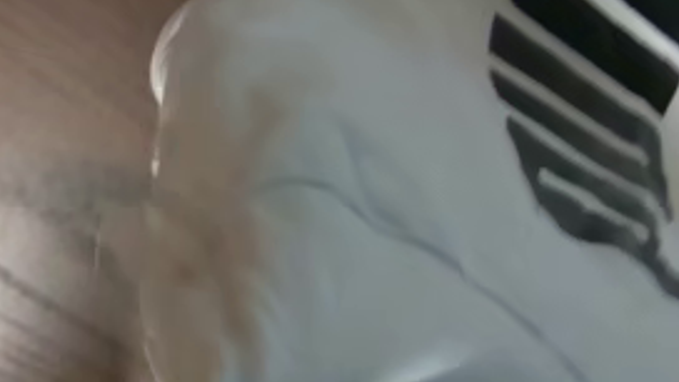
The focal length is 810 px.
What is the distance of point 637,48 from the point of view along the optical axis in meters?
0.338

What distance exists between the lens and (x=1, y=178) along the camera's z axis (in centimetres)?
29.3

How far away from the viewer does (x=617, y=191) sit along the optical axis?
1.124ft

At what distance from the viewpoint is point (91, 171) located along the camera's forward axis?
0.986ft

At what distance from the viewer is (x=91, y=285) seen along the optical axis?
31.1cm

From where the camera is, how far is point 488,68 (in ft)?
1.045

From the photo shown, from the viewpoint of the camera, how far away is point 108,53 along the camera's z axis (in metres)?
0.292

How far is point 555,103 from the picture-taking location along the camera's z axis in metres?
0.331

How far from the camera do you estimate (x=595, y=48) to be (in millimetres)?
333
